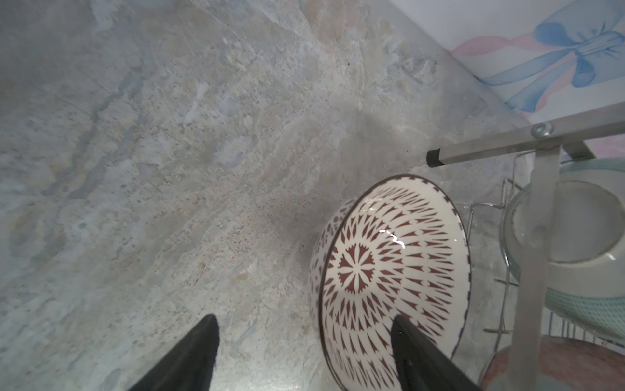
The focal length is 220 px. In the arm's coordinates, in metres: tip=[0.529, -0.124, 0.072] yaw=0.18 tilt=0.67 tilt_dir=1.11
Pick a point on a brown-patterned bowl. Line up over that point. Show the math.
Brown-patterned bowl: pixel (391, 261)
Going straight down, the gripper lands at: (269, 287)
Offset right in the picture ≈ 0.090 m
Offset up in the picture ≈ 0.011 m
Picture right, in the arm's axes = (cos(yaw), sin(yaw)) = (cos(0.18), sin(0.18)) = (0.984, 0.179)
Picture up, in the arm's axes = (-sin(yaw), cos(yaw)) = (-0.179, 0.984)
Move = offset right · picture right + offset up · picture up = 0.090 · (0.984, 0.179) + 0.011 · (-0.179, 0.984) = (0.087, 0.027) m
Target = tip + move = (0.529, -0.124) + (0.087, 0.027) = (0.616, -0.097) m
Distance to move = √(0.087² + 0.027²) = 0.091 m
Already lined up (within 0.02 m)? 0.091 ≥ 0.02, so no
